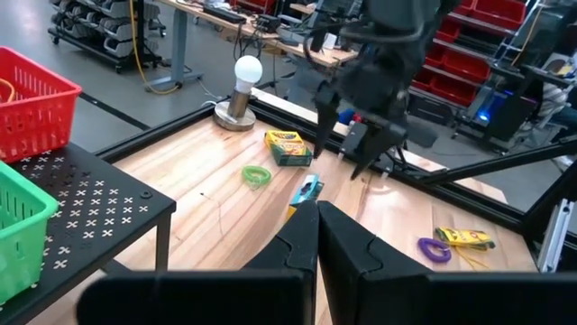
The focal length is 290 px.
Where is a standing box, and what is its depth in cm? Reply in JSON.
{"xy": [286, 147], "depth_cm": 59.5}
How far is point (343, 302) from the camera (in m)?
0.071
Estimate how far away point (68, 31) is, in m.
2.699
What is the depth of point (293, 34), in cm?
195.8
